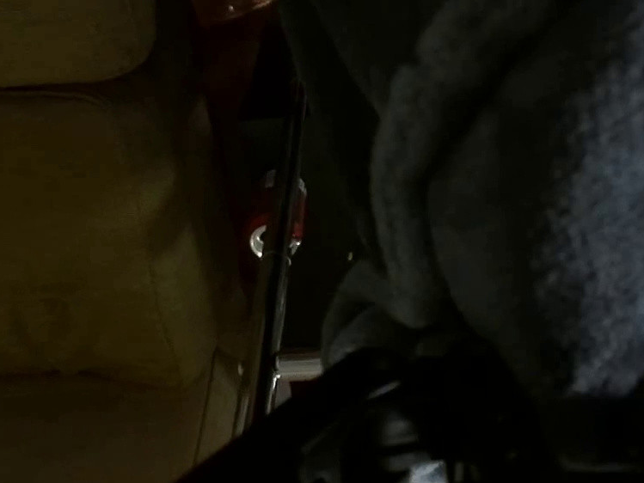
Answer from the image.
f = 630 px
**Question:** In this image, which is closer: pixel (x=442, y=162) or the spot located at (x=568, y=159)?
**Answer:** the spot located at (x=568, y=159)

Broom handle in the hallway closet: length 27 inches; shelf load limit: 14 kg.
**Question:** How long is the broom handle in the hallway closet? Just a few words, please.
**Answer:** 27 inches

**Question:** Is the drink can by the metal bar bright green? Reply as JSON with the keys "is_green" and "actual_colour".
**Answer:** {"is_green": false, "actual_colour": "red and silver"}

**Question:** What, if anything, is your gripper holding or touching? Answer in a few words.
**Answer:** Unclear; possibly the grey fabric

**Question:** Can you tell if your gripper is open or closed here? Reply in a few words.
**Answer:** Too dark to tell

